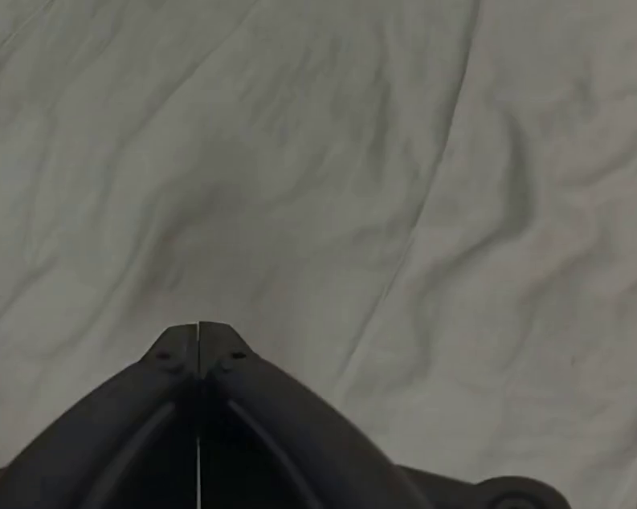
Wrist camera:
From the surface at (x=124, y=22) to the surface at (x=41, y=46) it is 0.101 m.
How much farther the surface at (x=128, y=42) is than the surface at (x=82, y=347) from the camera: 0.130 m.
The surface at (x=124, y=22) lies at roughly 0.406 m from the camera.
